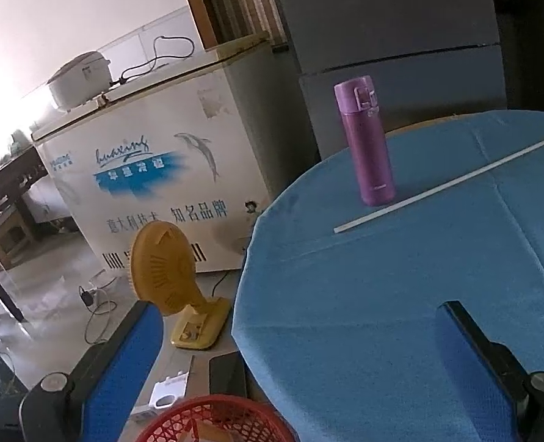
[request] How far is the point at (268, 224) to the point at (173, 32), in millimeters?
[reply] Roughly 1456 mm in a straight line.
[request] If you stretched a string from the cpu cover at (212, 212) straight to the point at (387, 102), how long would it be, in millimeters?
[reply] I can't spot any cpu cover.
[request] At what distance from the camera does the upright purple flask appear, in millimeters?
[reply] 569 mm from the camera.
